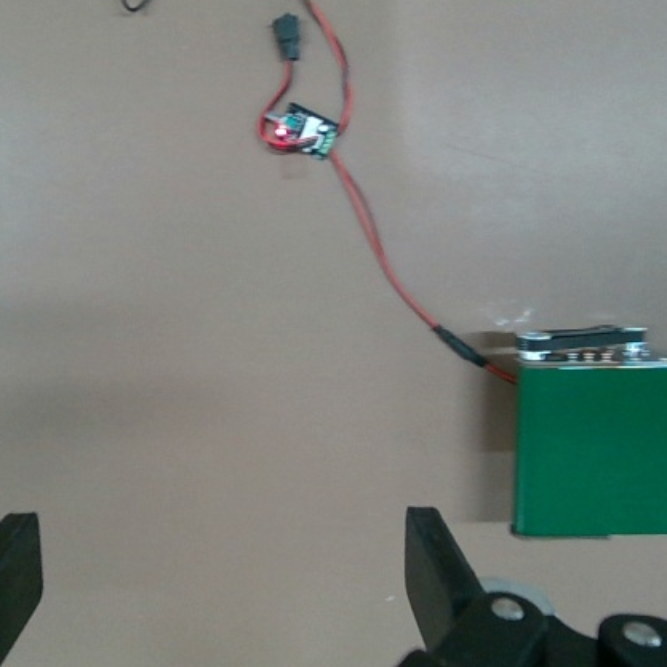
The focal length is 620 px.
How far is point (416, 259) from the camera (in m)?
0.575
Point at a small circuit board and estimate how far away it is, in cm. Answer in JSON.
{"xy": [301, 123], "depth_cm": 55.3}
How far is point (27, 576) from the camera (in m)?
0.144
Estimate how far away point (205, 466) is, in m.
0.603
